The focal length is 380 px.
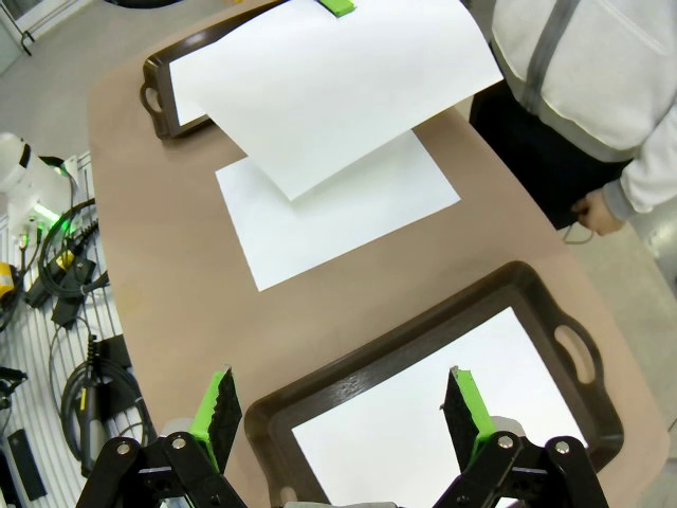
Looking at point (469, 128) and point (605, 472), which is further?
point (469, 128)

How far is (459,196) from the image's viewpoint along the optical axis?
502 millimetres

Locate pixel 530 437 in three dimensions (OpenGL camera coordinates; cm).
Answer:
(22.7, -20.7, -37.7)

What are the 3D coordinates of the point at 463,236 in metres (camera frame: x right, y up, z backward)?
(0.164, 0.033, -0.481)

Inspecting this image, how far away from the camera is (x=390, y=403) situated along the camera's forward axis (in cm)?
40.8

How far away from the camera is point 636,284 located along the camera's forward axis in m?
1.31

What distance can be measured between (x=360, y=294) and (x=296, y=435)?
7.28 inches

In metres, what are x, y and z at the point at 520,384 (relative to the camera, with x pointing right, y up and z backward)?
(0.217, -0.146, -0.401)

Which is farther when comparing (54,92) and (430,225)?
(54,92)

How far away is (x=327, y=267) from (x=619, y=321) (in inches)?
56.34

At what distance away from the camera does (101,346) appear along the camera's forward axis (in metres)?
0.60

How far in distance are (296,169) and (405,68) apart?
0.518 ft

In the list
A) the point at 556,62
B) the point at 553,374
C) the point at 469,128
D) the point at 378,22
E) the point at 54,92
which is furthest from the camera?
the point at 54,92

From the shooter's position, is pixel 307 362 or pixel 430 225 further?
pixel 430 225

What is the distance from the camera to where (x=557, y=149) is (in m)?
0.57

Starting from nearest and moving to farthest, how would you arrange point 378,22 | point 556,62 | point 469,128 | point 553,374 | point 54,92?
point 378,22 < point 553,374 < point 556,62 < point 469,128 < point 54,92

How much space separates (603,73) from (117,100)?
856mm

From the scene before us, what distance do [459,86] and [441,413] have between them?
363 millimetres

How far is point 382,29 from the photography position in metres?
0.34

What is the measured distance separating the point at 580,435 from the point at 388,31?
514 millimetres

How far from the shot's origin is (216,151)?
56.5 centimetres

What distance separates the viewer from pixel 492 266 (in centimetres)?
46.3

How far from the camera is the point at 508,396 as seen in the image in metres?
0.40
